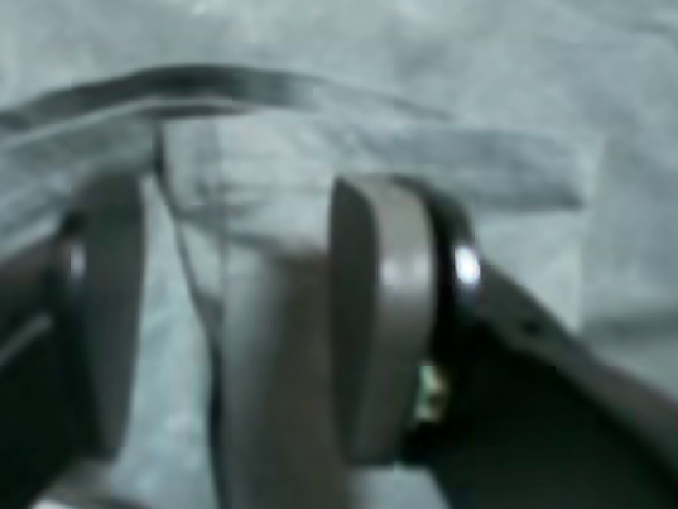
What distance is pixel (328, 83) from the camera at?
15.3 cm
What distance is pixel (615, 42) from the camera at?
18.1 cm
What distance is pixel (332, 475) from the camera at?
12.9 cm
What distance is pixel (380, 231) from the camera at?
9.3 cm
What distance is pixel (636, 179) from the camera at?
17.5 cm
What distance is pixel (73, 71) from the camera at?
13.9 cm
